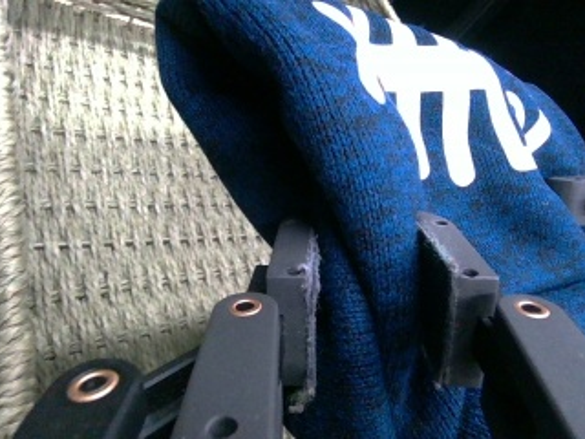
please estimate depth for the blue sweater located at <381, 165>
Tell me briefly. If it isn't there, say "absent".
Looks like 9 cm.

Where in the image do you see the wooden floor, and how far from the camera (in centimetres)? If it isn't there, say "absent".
absent

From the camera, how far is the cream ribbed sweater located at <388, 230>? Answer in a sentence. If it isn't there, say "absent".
absent

